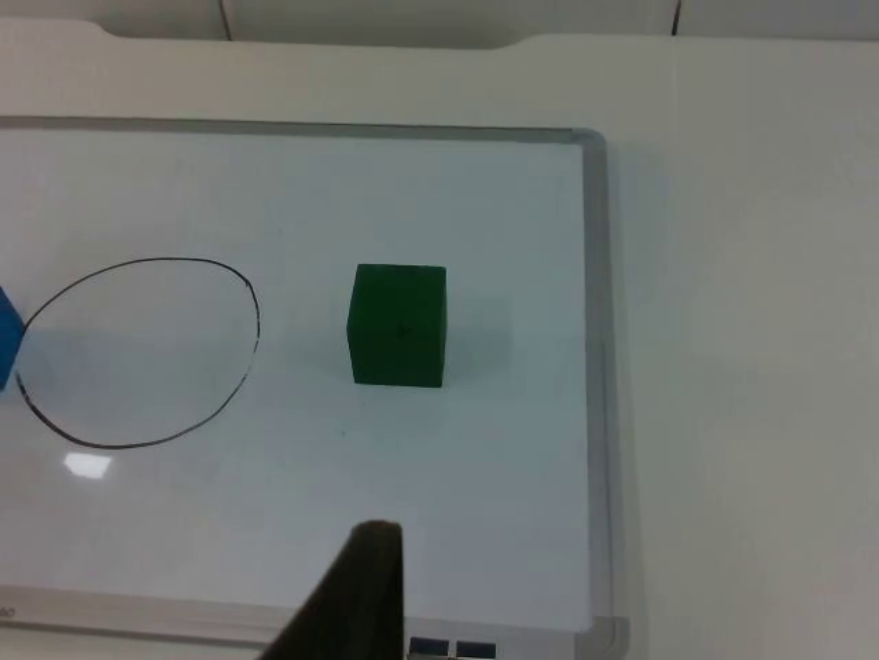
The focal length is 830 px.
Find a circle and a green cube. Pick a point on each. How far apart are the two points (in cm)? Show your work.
Circle: pixel (138, 351), depth: about 49.1 cm
Green cube: pixel (398, 325), depth: about 42.4 cm
Difference across the image: about 15.6 cm
Depth difference = 49.1 - 42.4 = 6.7 cm
Distance = sqrt(difference across the image^2 + depth difference^2) = sqrt(15.6^2 + 6.7^2) = 17.0 cm
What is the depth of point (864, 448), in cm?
43.1
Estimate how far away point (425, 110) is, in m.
0.638
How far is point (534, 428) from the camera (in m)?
0.444
